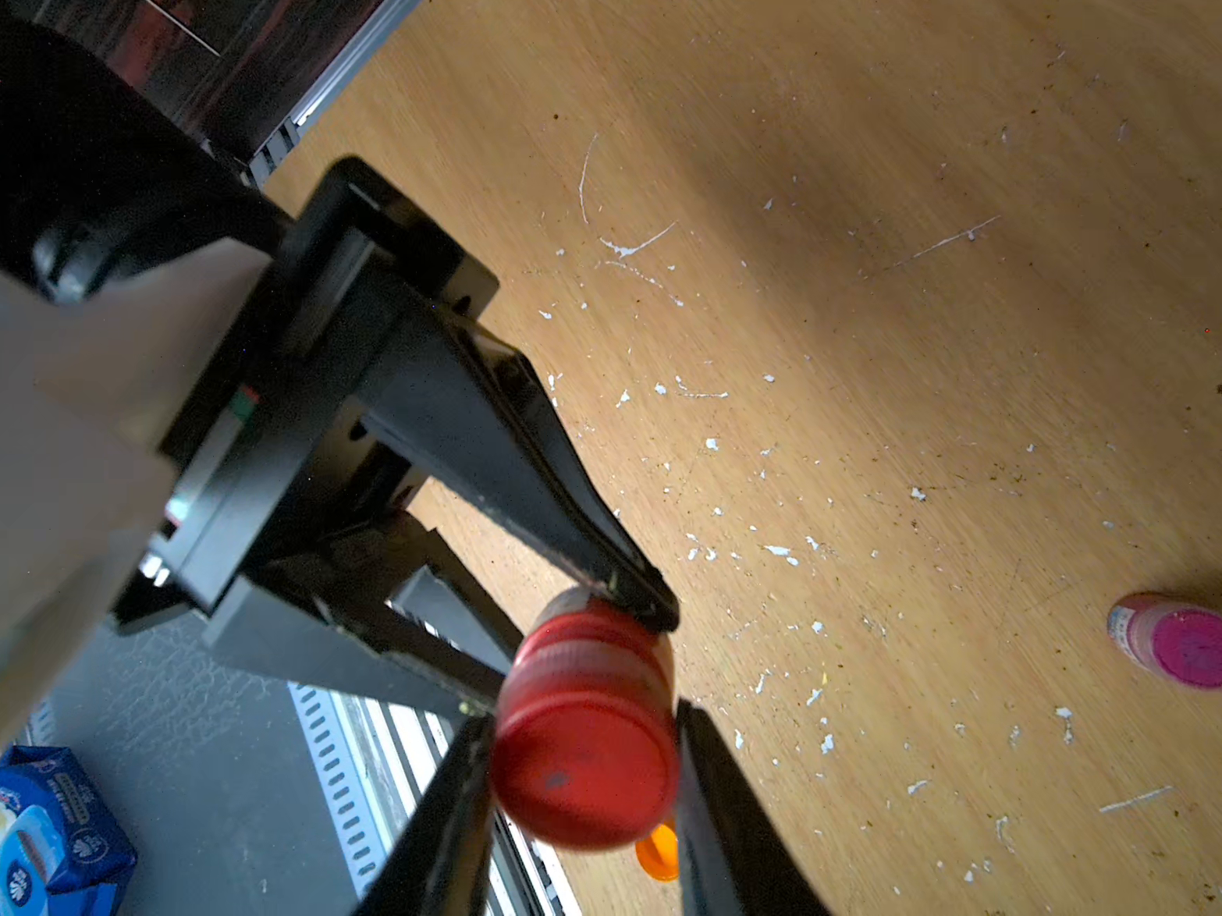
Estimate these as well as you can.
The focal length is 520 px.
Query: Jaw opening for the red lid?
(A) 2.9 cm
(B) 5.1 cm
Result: A
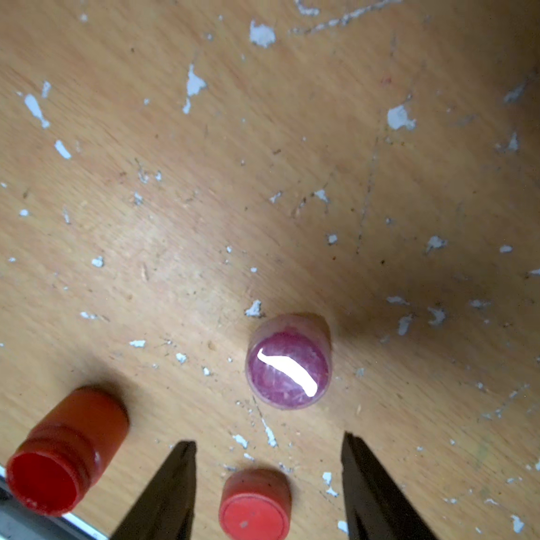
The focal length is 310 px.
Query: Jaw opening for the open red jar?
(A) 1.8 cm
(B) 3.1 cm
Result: B
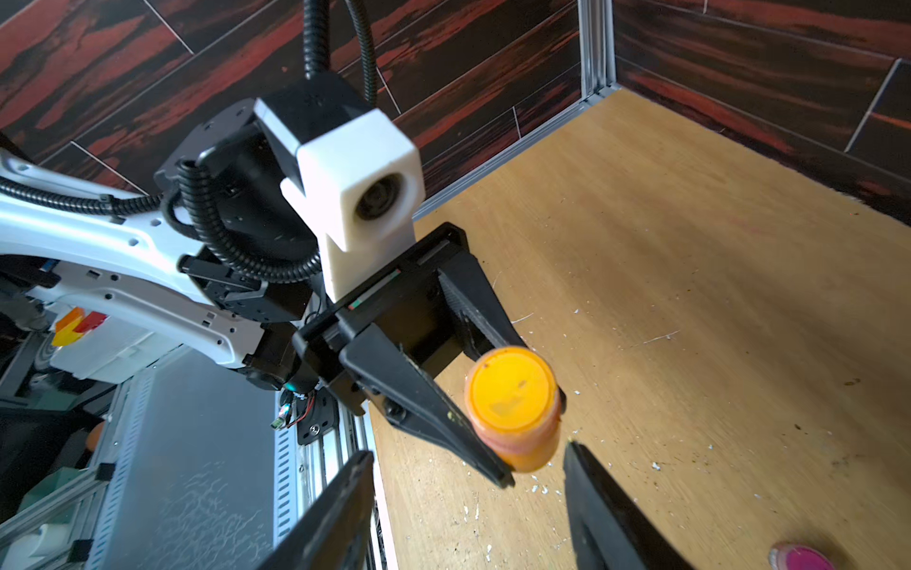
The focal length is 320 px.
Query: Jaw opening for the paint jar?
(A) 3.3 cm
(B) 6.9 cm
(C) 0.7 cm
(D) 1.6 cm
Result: A
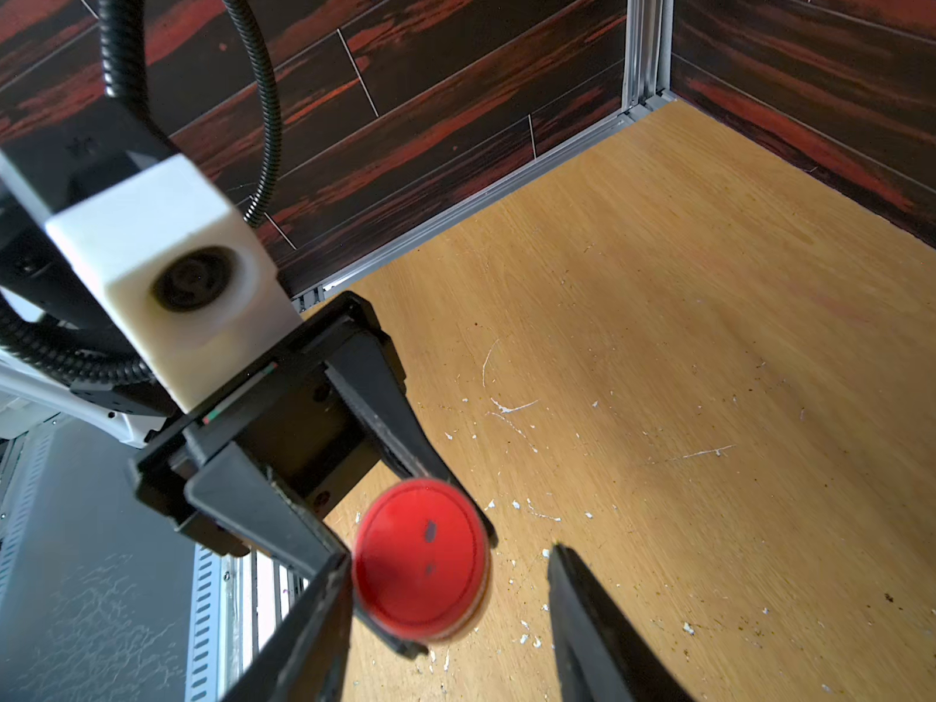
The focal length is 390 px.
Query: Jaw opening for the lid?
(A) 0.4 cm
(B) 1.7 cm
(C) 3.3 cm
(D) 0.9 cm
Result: C
